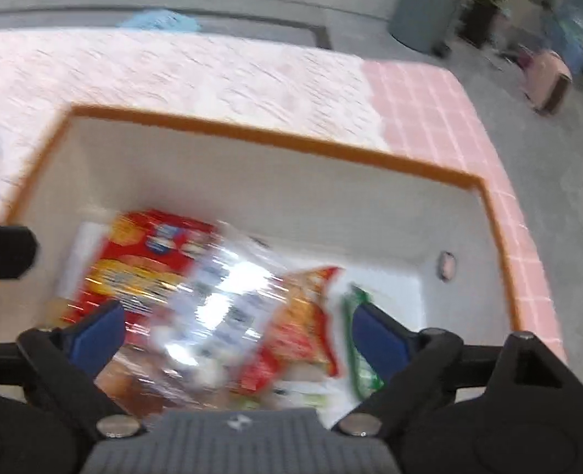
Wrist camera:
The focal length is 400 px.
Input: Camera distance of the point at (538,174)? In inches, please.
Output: From where the picture was taken, the point at (538,174) is about 47.4 in away.
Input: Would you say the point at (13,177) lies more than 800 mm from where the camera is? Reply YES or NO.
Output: NO.
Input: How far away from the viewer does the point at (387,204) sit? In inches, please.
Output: The point at (387,204) is at a depth of 11.5 in.
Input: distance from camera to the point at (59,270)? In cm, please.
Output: The point at (59,270) has a depth from the camera of 27.1 cm.
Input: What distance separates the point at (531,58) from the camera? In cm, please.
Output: Seen from the camera, the point at (531,58) lies at a depth of 170.2 cm.
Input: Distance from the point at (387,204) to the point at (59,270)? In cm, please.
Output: A straight line from the point at (59,270) to the point at (387,204) would be 24.5 cm long.
